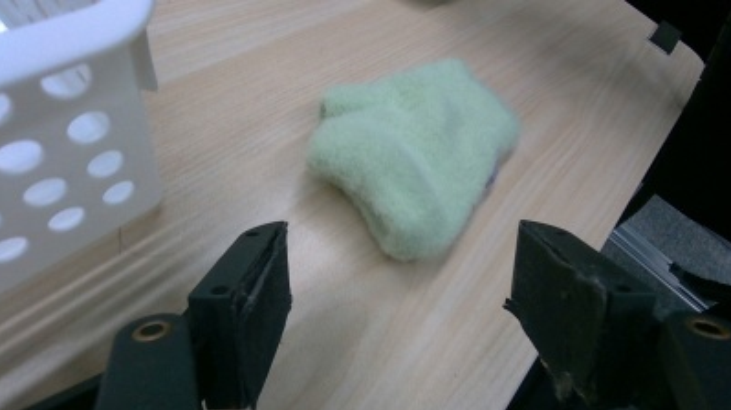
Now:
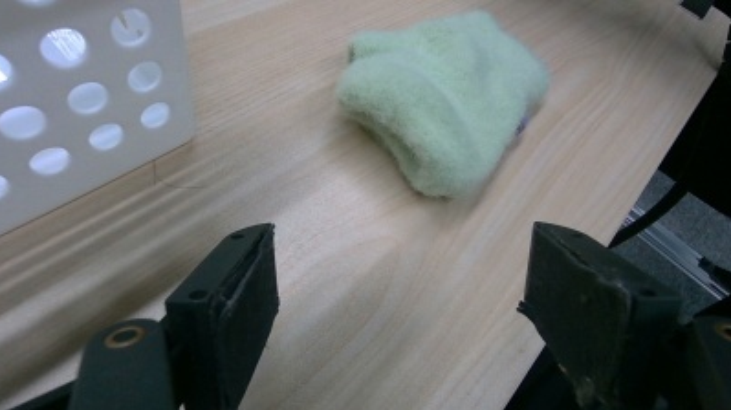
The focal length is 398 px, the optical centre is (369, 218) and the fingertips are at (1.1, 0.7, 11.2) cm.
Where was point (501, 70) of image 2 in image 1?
[471, 124]
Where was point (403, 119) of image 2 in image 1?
[372, 188]
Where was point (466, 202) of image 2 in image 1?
[434, 261]
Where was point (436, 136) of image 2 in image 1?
[404, 206]
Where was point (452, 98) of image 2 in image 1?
[421, 161]
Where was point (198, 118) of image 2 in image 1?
[166, 178]
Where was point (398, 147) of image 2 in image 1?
[367, 211]
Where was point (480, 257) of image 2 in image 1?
[447, 317]
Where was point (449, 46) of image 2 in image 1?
[421, 101]
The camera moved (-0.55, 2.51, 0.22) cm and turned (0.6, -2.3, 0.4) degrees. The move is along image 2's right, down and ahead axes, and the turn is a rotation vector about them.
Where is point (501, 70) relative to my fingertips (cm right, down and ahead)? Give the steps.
Match in image 1: (471, 124)
Lens distortion: small
Without the rotation = (471, 124) rotated by (-0.6, 2.3, -0.4) degrees = (487, 127)
Parallax in y = 127 − 70 = 57 px
Pixels from centre = 127 − 218 = -91 px
Depth = (focal length × move down − pixels from centre × move ahead) / parallax = (398 × 2.51 − (-91) × 0.22) / 57 = (998.98 − (-20.02)) / 57 = 1019 / 57 = 17.9 cm
Right of the camera = (x − centre x) × depth / focal length = (501 − 369) × 17.9 / 398 = 5.9 cm
Down from the camera = (y − centre y) × depth / focal length = (70 − 218) × 17.9 / 398 = -6.7 cm
From the fingertips = (right, down, depth) − fingertips = (5.9, -6.7, 17.9) − (1.1, 0.7, 11.2) = (4.8, -7.4, 6.7) cm
Would the fingertips close on that exact spot? no
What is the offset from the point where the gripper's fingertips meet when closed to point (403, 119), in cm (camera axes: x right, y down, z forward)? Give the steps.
Match in image 1: (372, 188)
Lens distortion: small
Without the rotation = (372, 188) rotated by (-0.6, 2.3, -0.4) degrees = (388, 192)
Parallax in y = 192 − 119 = 73 px
Pixels from centre = 192 − 218 = -26 px
Depth = (focal length × move down − pixels from centre × move ahead) / parallax = (398 × 2.51 − (-26) × 0.22) / 73 = (998.98 − (-5.72)) / 73 = 1004.7 / 73 = 13.8 cm
Right of the camera = (x − centre x) × depth / focal length = (403 − 369) × 13.8 / 398 = 1.2 cm
Down from the camera = (y − centre y) × depth / focal length = (119 − 218) × 13.8 / 398 = -3.4 cm
From the fingertips = (right, down, depth) − fingertips = (1.2, -3.4, 13.8) − (1.1, 0.7, 11.2) = (0.1, -4.1, 2.6) cm
Would the fingertips close on that exact spot? no
